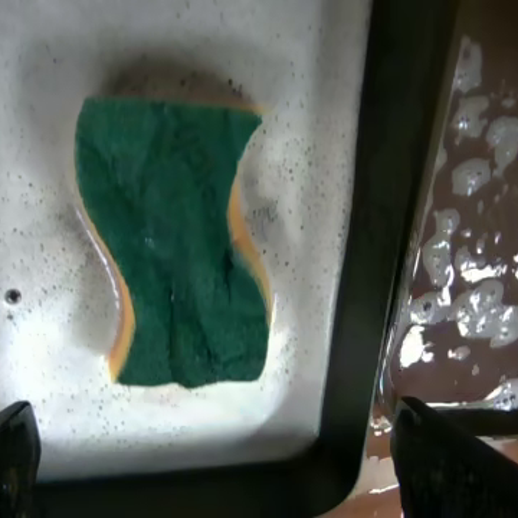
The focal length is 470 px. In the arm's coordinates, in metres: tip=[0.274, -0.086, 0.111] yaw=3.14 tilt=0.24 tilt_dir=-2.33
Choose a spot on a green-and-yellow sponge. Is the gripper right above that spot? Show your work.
Green-and-yellow sponge: pixel (176, 245)
Spot straight below the gripper: (181, 281)
Gap right in the image ≈ -0.002 m
Gap up in the image ≈ 0.015 m
Image right, in the arm's axes = (cos(yaw), sin(yaw)) = (cos(3.14), sin(3.14)) = (-1.000, 0.002)
Image up, in the arm's axes = (-sin(yaw), cos(yaw)) = (-0.002, -1.000)
Move = gap right × image right + gap up × image up = -0.002 × (-1.000, 0.002) + 0.015 × (-0.002, -1.000) = (0.002, -0.015) m
Target = tip + move = (0.274, -0.086) + (0.002, -0.015) = (0.276, -0.101) m
Distance to move = √(0.002² + (-0.015)²) = 0.015 m
Lined up (within 0.02 m)? 0.015 < 0.02, so yes
